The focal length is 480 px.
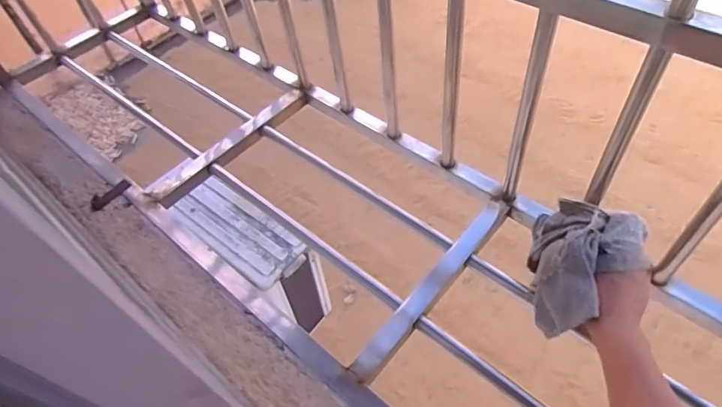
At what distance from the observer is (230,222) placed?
1586 millimetres

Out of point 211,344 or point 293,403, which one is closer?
point 293,403

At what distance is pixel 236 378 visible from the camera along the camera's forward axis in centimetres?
51.9

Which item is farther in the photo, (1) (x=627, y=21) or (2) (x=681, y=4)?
(1) (x=627, y=21)

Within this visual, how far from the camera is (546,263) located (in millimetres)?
539

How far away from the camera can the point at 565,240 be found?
518 mm

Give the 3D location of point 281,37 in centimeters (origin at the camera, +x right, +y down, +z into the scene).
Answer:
(-13.3, -27.6, 79.8)

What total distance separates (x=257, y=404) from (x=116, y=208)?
36.7cm

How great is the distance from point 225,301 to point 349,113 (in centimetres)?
36.2

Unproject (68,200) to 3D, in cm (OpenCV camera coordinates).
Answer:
(-42.6, -0.4, 69.8)

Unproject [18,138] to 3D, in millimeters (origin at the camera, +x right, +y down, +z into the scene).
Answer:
(-553, -105, 774)

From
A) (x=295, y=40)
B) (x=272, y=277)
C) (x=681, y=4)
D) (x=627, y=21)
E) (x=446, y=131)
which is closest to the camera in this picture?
(x=681, y=4)

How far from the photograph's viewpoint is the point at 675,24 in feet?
1.21

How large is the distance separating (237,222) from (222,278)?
1026mm

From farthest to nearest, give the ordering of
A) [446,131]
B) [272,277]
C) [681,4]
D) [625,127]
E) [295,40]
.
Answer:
[272,277] > [295,40] > [446,131] > [625,127] > [681,4]

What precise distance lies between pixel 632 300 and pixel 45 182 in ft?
2.64

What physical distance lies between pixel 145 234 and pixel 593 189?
22.13 inches

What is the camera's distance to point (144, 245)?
2.085ft

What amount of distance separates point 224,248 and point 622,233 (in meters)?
1.23

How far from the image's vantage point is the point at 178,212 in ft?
5.03

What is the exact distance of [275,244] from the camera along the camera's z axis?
1.59m

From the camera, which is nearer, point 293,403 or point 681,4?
point 681,4

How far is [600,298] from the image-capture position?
482 mm
